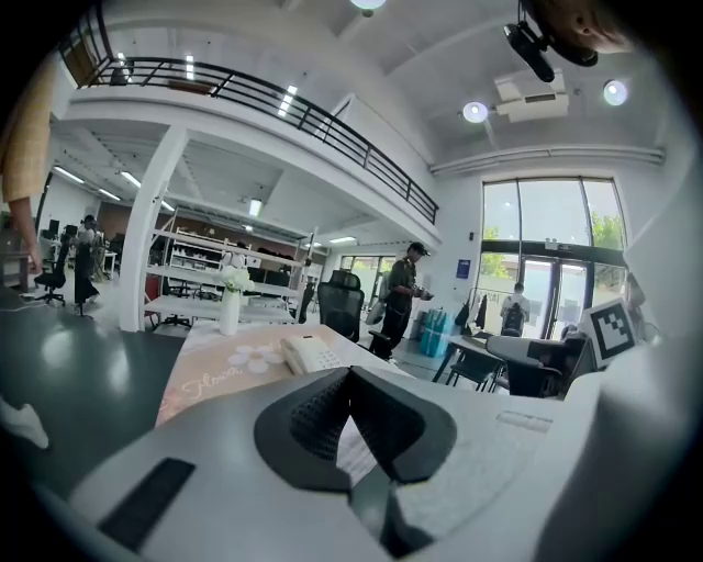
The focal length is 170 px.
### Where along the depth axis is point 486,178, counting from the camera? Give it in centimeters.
315 centimeters

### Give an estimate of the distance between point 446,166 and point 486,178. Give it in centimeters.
109 centimeters

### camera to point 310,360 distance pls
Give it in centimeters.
41 centimeters

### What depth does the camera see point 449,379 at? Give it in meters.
1.61 meters

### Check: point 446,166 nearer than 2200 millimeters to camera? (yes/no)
no

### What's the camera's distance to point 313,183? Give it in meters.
2.15 meters

